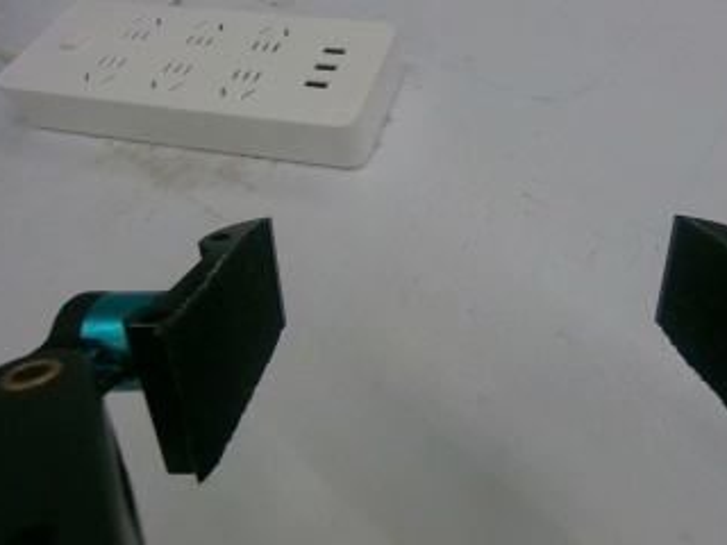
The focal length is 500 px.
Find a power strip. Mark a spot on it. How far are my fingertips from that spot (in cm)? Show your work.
Where the fingertips would meet: pixel (470, 300), depth ≈ 11.2 cm
Power strip: pixel (235, 82), depth ≈ 25.8 cm
Ahead = object depth − fingertip depth = 25.8 − 11.2 = 14.6 cm
Right of the fingertips ≈ -11.2 cm
Down from the fingertips ≈ -10.6 cm
Distance = √(ahead² + right² + down²) = √(14.6² + (-11.2)² + (-10.6)²) = 21.2 cm
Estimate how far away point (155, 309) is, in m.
0.073
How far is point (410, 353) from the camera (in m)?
0.204
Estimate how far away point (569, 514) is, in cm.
16.9
